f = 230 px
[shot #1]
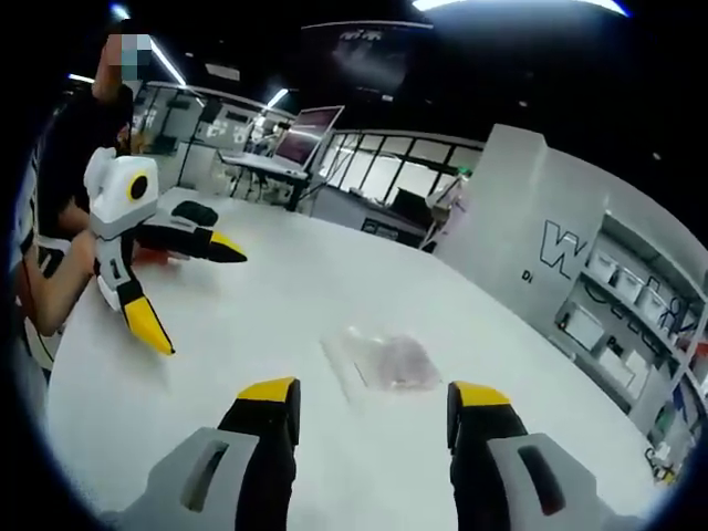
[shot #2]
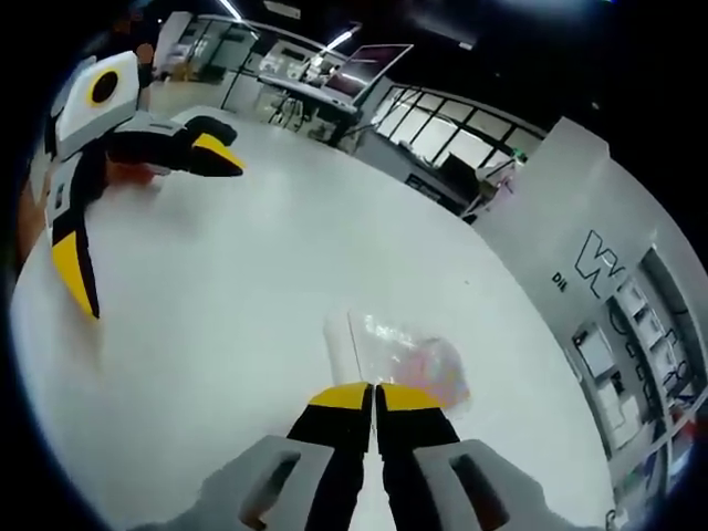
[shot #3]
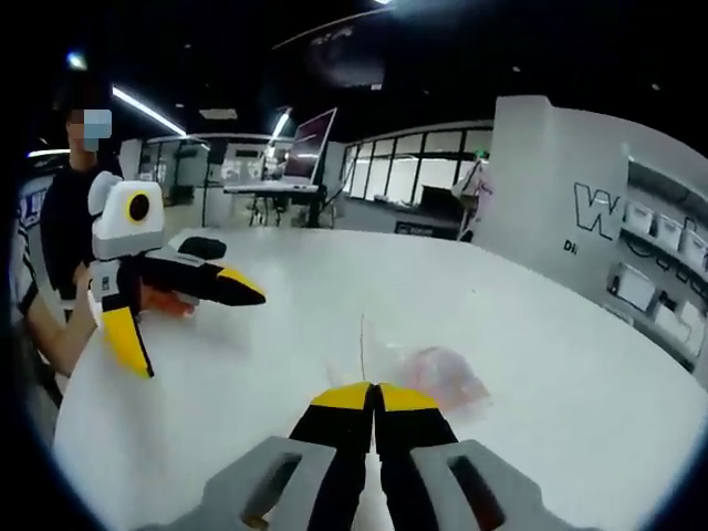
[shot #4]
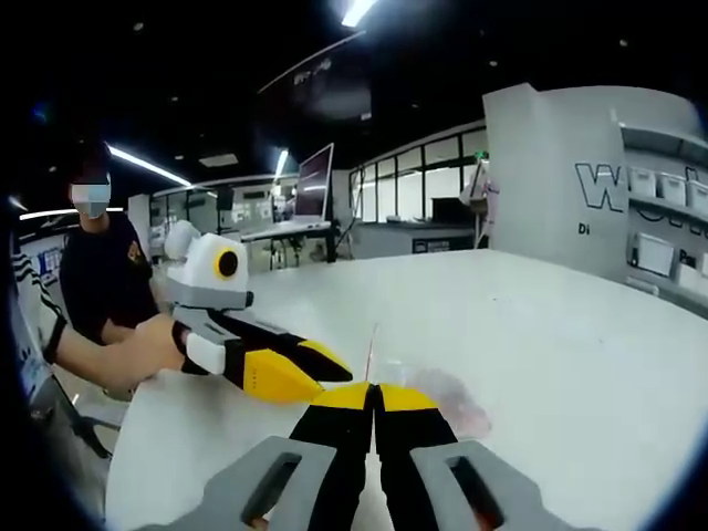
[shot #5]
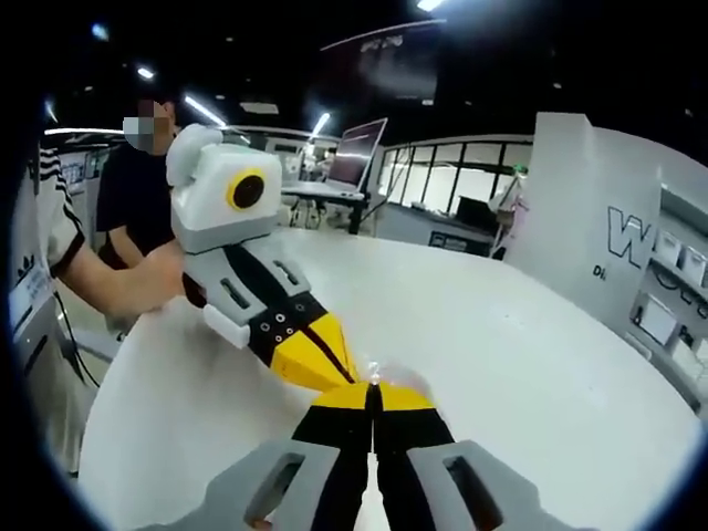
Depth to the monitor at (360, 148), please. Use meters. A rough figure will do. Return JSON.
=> {"value_m": 0.68}
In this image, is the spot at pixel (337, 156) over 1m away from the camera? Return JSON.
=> {"value": false}
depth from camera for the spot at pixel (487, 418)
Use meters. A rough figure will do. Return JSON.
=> {"value_m": 0.18}
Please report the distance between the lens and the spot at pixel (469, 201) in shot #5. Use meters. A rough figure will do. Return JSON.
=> {"value_m": 3.65}
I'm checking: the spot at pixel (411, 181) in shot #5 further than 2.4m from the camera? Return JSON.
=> {"value": true}
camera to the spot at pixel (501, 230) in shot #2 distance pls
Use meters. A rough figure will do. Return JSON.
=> {"value_m": 2.41}
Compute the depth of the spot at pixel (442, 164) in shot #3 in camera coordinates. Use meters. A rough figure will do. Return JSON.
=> {"value_m": 3.91}
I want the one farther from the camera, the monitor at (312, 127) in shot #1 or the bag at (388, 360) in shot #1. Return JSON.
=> {"value": "monitor"}
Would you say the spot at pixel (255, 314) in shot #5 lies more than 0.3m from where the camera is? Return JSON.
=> {"value": false}
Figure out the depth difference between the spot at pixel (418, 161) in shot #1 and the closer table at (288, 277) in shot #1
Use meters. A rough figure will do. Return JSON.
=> {"value_m": 3.87}
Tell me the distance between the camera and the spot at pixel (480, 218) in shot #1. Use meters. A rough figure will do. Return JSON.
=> {"value_m": 2.61}
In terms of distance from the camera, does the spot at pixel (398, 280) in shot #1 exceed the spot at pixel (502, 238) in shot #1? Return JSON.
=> {"value": false}
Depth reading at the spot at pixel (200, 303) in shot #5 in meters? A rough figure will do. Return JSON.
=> {"value_m": 0.13}
